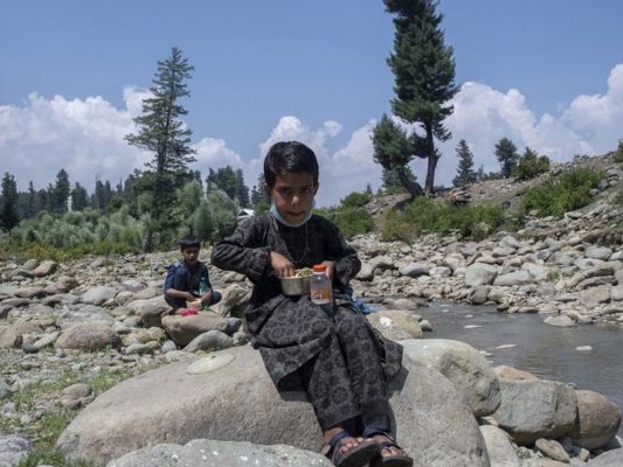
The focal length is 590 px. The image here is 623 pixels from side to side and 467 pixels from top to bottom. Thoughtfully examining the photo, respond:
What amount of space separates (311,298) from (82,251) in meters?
25.3

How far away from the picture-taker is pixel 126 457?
2432mm

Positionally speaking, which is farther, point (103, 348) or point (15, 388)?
point (103, 348)

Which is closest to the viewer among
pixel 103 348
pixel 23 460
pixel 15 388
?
pixel 23 460

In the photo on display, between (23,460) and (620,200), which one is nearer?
(23,460)

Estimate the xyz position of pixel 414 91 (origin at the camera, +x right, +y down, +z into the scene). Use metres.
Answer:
(5.63, -7.79, 32.40)

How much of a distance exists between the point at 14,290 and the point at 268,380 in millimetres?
11575

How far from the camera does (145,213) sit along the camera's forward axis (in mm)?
32134

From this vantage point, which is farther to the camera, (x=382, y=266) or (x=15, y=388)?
(x=382, y=266)

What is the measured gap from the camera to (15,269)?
1767 centimetres

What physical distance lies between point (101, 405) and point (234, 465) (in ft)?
3.73

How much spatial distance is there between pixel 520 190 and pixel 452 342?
75.8 feet

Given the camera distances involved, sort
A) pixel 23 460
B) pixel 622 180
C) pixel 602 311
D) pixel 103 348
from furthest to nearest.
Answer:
pixel 622 180, pixel 602 311, pixel 103 348, pixel 23 460

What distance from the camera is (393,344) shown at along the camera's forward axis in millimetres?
3282

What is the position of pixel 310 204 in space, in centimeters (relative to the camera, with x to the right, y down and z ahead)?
(-1, -17, 342)

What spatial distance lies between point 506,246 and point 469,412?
1400 cm

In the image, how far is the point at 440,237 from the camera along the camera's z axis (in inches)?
854

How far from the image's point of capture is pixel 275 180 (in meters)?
3.31

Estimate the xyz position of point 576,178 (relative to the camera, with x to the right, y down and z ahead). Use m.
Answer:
(9.57, -2.00, 21.56)

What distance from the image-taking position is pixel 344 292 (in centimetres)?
349

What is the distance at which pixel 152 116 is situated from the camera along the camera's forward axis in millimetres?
30153

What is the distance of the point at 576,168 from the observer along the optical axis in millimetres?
23520

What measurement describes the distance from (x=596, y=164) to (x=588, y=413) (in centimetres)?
2331
